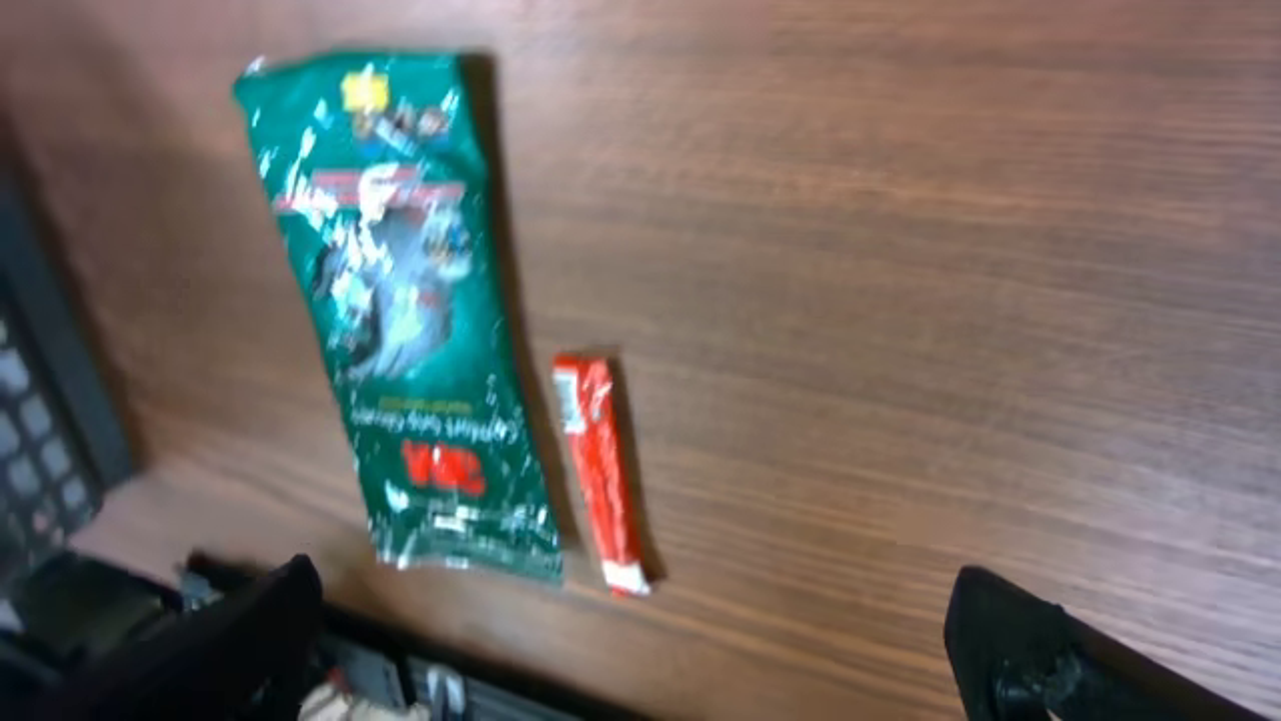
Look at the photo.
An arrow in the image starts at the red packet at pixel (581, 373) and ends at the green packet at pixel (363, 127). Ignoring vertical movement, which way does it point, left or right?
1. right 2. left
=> 2
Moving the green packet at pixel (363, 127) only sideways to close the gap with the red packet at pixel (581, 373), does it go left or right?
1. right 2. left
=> 1
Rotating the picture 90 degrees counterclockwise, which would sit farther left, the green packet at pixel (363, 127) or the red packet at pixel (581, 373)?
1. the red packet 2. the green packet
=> 2
